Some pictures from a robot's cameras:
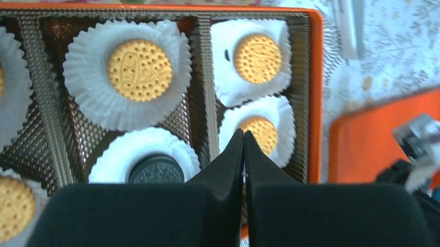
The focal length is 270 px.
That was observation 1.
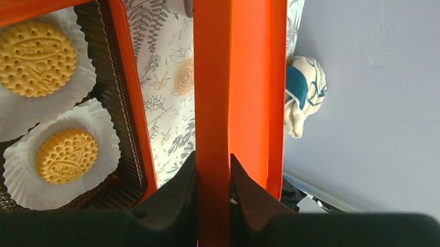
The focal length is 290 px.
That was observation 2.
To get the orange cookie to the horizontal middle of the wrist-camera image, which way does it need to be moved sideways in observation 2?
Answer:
right
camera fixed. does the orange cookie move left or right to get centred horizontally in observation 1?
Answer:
right
